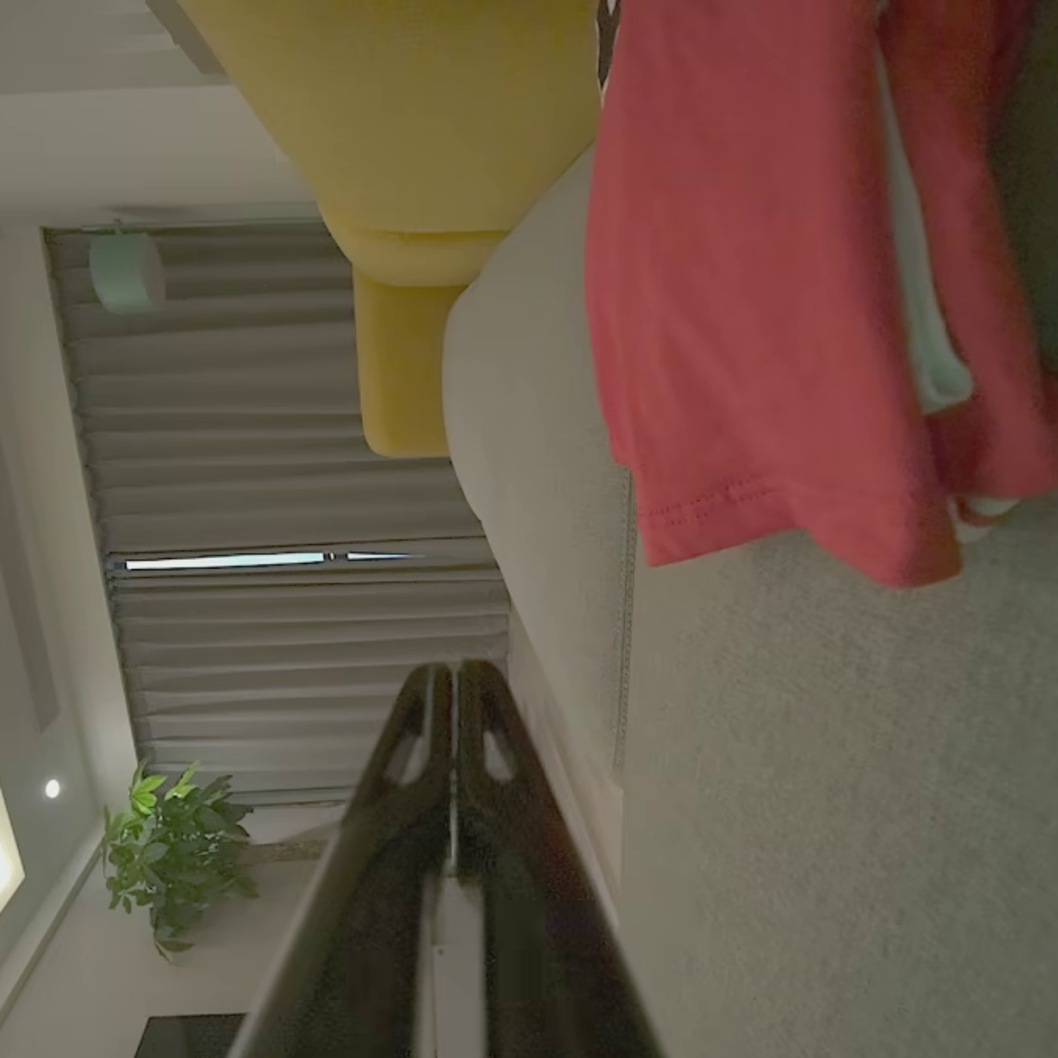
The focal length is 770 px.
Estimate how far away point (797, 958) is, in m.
0.224
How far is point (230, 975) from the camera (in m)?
3.218
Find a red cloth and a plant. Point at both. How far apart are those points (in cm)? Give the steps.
Red cloth: pixel (775, 439), depth ≈ 17.1 cm
Plant: pixel (171, 849), depth ≈ 333.7 cm
Difference across the image ≈ 162.6 cm
Depth difference = 333.7 − 17.1 = 316.6 cm
Straight-line distance = √(difference across the image² + depth difference²) = √(162.6² + 316.6²) = 355.9 cm
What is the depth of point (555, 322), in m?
0.680
